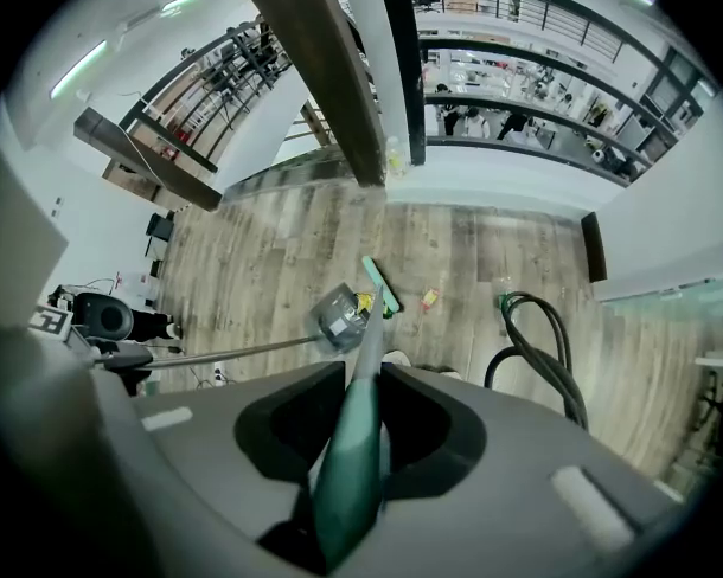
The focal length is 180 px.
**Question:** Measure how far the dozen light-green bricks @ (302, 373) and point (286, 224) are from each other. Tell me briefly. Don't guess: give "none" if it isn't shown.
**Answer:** none

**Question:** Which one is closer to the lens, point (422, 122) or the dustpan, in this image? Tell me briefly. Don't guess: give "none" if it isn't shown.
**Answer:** Closer: point (422, 122)

